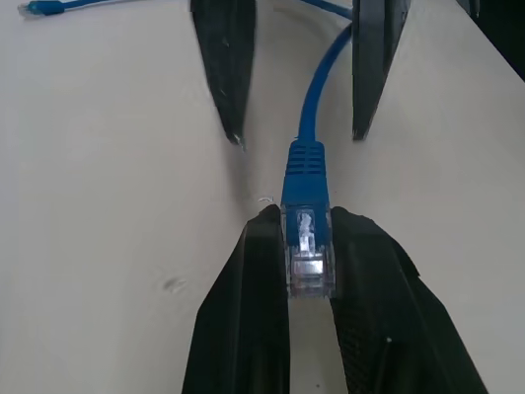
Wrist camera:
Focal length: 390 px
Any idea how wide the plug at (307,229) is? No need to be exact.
My estimate is 1 cm.

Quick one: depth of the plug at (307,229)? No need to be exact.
About 9 cm.

